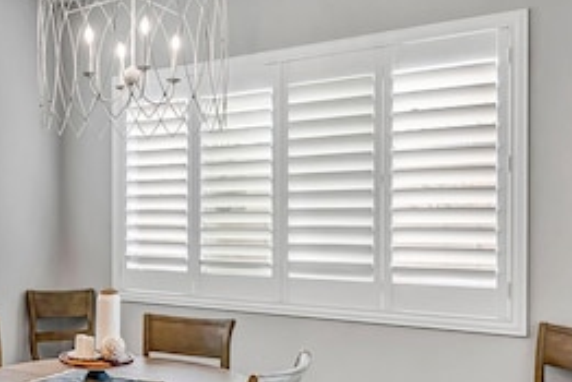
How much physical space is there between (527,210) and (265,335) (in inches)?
56.4

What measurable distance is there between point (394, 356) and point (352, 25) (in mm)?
1682

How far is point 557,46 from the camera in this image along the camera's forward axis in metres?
3.43

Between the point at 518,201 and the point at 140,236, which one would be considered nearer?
the point at 518,201

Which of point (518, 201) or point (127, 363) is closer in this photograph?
point (127, 363)

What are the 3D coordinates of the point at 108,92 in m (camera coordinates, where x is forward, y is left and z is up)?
(4.47, 1.15, 0.64)

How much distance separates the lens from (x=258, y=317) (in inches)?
156

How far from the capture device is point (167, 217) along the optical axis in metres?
4.22

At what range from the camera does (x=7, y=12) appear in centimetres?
415

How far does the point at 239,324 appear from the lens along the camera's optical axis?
398 centimetres

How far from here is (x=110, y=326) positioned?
271 cm

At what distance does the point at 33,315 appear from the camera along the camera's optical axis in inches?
157

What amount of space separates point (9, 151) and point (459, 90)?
2532 mm

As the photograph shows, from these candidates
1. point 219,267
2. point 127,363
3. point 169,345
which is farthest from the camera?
point 219,267

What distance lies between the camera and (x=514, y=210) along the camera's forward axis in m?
3.44

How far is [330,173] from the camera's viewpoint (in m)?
3.79

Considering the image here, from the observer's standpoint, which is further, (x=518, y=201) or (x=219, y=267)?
(x=219, y=267)

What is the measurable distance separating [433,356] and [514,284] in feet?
1.65

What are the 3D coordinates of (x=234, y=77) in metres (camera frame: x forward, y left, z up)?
(4.06, 0.31, 0.64)

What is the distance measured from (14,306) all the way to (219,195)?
4.80 feet

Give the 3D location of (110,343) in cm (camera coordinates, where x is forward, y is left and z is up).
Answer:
(272, 70, -61)

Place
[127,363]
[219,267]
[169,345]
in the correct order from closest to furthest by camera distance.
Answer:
[127,363]
[169,345]
[219,267]

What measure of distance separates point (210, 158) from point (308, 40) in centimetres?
84
